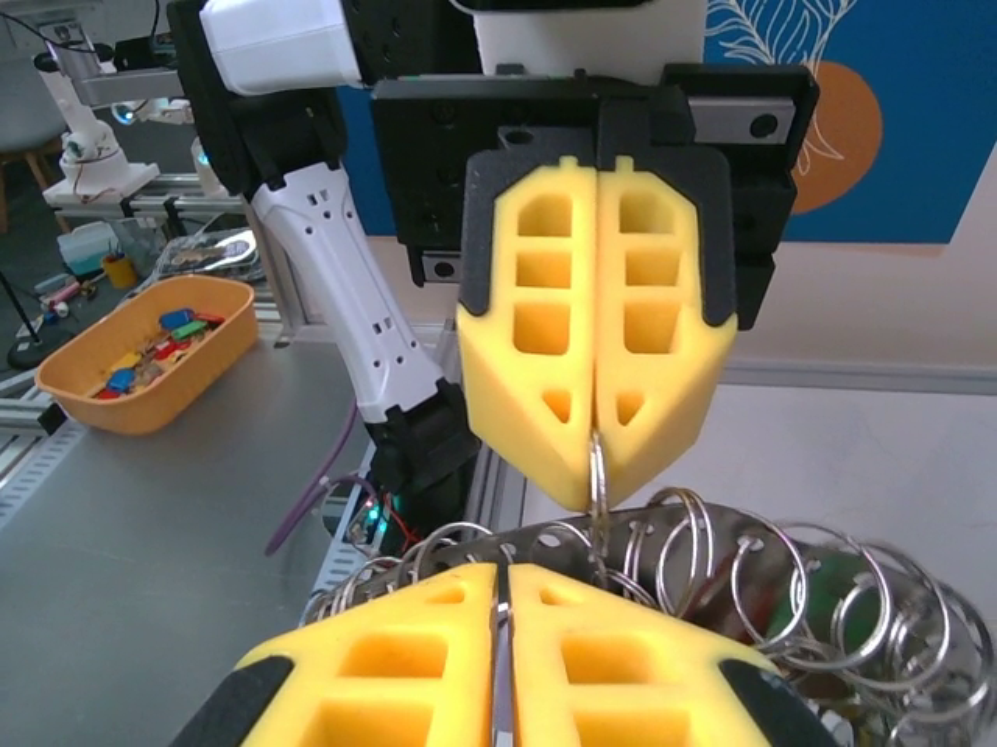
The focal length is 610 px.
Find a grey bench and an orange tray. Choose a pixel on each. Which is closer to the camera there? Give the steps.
Grey bench: pixel (155, 545), depth ≈ 56.9 cm
Orange tray: pixel (139, 397), depth ≈ 64.5 cm
Depths: 56.9 < 64.5
Closer: grey bench
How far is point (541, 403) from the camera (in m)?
0.10
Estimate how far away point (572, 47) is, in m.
0.14
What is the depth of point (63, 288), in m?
2.54
